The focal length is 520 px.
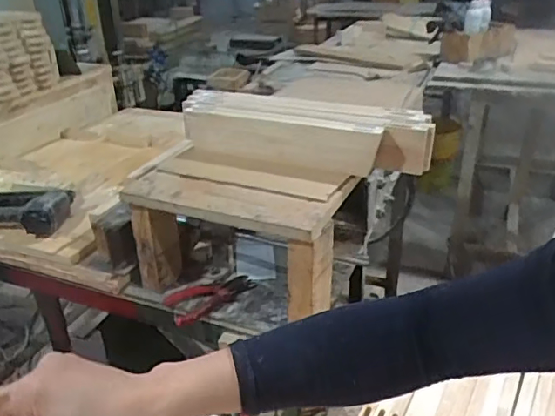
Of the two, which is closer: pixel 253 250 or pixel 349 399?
pixel 349 399

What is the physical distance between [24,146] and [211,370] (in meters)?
1.397

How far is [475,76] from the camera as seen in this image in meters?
2.339

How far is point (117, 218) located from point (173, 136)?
68.2 centimetres

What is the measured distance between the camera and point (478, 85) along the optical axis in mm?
2297

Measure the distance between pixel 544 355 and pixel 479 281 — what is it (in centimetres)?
6.3

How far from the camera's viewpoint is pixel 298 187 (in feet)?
2.832

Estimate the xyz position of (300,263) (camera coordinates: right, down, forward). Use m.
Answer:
(0.034, 0.083, 0.779)

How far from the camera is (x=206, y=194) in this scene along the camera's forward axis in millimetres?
849

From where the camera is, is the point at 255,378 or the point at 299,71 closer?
the point at 255,378

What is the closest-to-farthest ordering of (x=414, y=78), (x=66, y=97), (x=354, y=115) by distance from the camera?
(x=354, y=115)
(x=66, y=97)
(x=414, y=78)

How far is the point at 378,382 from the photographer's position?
1.282 feet

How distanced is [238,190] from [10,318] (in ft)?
6.723

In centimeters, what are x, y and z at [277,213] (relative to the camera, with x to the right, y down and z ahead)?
(0.0, 0.9, 79.2)

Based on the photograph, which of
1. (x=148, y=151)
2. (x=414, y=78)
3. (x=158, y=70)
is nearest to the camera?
(x=148, y=151)

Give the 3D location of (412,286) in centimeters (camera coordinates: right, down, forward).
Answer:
(65.2, 38.2, 253.8)

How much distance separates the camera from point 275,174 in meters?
0.909

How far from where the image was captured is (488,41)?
8.348ft

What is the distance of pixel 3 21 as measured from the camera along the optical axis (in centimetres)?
140.7

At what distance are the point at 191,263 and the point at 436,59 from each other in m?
1.899

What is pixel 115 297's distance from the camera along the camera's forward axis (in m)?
0.964

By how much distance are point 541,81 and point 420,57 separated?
1.804 ft
